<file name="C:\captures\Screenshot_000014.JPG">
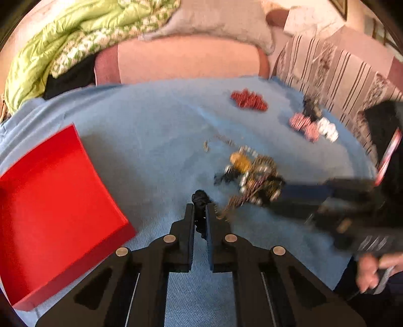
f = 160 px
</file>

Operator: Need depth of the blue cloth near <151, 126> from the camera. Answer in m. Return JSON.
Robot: {"value_m": 0.272}
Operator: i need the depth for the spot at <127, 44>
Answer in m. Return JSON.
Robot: {"value_m": 0.375}
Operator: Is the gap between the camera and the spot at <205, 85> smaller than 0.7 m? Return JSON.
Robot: {"value": true}
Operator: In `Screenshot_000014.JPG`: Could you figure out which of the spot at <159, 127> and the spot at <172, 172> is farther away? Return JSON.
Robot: {"value": "spot at <159, 127>"}
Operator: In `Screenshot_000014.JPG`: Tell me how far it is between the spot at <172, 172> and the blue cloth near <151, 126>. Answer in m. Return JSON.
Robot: {"value_m": 0.118}
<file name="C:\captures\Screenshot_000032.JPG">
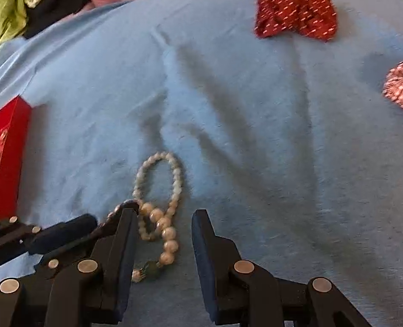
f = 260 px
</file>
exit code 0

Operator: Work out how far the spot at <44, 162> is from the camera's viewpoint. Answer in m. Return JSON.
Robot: {"value_m": 0.277}
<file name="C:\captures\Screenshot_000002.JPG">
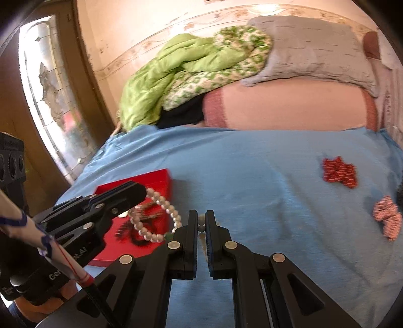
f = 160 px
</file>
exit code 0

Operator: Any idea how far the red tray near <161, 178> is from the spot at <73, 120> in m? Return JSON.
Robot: {"value_m": 0.962}
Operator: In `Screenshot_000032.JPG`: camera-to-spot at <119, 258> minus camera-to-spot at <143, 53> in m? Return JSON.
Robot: {"value_m": -0.232}
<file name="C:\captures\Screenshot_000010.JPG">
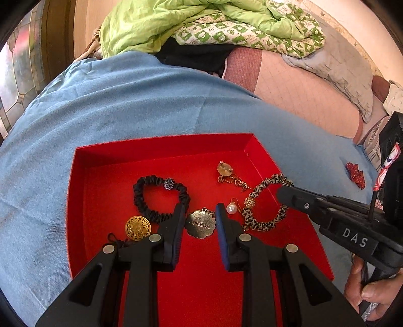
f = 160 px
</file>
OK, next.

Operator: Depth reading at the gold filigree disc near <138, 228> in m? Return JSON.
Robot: {"value_m": 0.125}
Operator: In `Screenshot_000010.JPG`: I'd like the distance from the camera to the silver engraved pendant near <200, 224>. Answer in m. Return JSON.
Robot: {"value_m": 0.110}
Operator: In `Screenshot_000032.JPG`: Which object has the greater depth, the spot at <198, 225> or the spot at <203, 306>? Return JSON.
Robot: {"value": "spot at <203, 306>"}
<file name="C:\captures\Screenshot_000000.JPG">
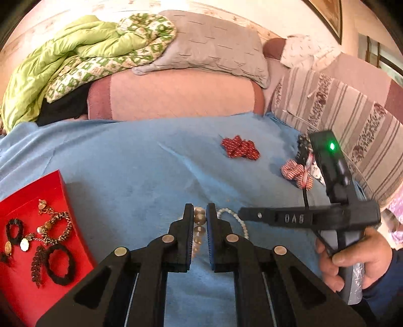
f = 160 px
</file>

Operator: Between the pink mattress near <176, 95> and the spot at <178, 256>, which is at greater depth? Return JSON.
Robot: {"value": "pink mattress near <176, 95>"}
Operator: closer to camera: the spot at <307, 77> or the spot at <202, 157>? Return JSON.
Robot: {"value": "spot at <202, 157>"}
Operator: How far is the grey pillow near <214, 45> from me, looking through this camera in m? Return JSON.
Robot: {"value_m": 0.506}
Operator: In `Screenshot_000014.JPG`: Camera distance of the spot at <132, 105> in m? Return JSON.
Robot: {"value_m": 0.325}
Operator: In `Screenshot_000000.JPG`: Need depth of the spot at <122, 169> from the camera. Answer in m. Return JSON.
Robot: {"value_m": 0.281}
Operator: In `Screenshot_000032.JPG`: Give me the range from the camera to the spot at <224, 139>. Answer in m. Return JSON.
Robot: {"value_m": 0.204}
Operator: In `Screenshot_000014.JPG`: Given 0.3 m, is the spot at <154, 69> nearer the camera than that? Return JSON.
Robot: {"value": false}
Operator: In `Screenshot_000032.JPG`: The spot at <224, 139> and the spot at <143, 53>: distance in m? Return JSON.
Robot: {"value_m": 0.191}
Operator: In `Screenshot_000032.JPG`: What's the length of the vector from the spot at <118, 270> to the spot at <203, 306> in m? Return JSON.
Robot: {"value_m": 0.090}
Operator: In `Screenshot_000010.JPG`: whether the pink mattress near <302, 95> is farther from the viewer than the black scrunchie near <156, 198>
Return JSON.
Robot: {"value": true}
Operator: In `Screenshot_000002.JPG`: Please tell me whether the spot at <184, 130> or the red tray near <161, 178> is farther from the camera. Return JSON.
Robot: {"value": "spot at <184, 130>"}
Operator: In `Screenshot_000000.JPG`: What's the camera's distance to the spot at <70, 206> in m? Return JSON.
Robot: {"value_m": 0.183}
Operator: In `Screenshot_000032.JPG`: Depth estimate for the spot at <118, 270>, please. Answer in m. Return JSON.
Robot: {"value_m": 0.077}
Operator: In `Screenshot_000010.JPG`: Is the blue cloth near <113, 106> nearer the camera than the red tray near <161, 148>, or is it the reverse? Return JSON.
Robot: {"value": "red tray"}
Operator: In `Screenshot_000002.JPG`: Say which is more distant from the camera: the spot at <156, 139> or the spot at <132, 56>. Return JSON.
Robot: {"value": "spot at <132, 56>"}
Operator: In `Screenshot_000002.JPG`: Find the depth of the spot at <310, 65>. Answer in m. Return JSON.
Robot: {"value_m": 0.340}
